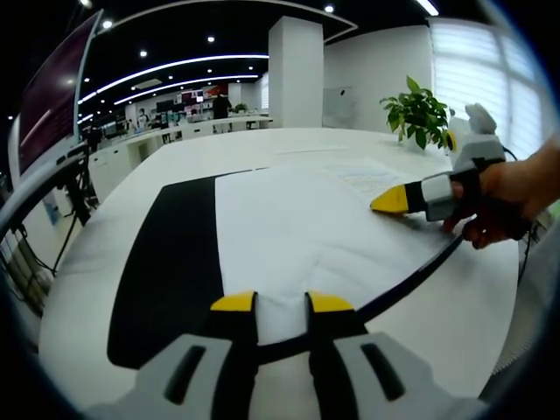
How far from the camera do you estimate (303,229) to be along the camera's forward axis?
0.184 m

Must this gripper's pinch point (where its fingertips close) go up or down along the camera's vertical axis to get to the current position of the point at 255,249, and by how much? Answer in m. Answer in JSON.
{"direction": "up", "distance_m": 0.023}

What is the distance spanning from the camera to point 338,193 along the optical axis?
247 mm

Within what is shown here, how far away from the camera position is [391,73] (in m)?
1.825

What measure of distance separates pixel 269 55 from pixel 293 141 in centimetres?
301.2

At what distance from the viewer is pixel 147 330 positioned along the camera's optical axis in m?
0.085

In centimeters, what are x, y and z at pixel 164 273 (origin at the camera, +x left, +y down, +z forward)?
(10.5, 5.7, 13.4)

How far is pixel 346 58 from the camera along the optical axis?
2.470 m

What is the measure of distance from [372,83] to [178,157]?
10.282ft

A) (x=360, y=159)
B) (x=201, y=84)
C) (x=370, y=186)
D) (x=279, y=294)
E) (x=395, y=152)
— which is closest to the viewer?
(x=279, y=294)

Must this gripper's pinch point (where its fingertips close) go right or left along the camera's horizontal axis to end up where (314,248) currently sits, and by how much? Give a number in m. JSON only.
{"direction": "right", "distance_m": 0.025}

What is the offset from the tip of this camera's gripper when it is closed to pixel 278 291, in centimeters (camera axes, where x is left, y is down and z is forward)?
(0.6, 0.0, 0.8)

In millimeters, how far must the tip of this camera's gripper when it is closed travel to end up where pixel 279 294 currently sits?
8

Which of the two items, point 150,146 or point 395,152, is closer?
point 395,152

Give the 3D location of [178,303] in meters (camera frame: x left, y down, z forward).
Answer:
(0.078, 0.071, 0.111)

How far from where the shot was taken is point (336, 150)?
520 mm

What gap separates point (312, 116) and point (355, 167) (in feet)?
9.235

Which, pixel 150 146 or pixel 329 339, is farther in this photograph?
pixel 150 146

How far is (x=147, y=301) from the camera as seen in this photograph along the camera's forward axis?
106 millimetres

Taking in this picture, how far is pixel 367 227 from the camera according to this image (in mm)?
180

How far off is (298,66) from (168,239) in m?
3.015

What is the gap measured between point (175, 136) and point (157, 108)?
3.632 feet

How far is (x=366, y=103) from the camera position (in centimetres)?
247.5

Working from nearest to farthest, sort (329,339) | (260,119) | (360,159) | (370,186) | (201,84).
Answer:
(329,339) < (370,186) < (360,159) < (260,119) < (201,84)

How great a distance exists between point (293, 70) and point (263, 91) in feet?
14.490

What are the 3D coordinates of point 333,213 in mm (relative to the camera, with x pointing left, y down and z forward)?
(-60, 4, 207)

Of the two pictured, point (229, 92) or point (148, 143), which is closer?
point (148, 143)
